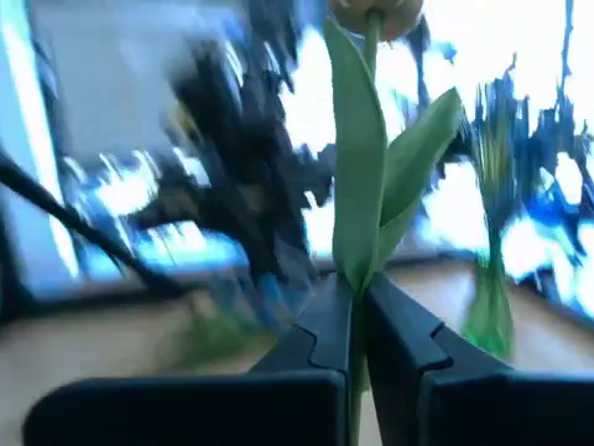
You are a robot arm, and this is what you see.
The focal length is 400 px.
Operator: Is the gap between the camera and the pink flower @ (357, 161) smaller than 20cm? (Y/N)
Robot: Y
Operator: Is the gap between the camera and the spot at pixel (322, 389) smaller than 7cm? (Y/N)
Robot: Y
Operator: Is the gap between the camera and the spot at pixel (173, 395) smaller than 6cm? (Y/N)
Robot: Y
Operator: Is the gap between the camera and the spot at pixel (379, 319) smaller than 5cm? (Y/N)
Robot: N
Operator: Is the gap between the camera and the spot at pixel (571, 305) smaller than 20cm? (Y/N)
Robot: N
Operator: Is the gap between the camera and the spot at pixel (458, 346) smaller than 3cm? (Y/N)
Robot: N
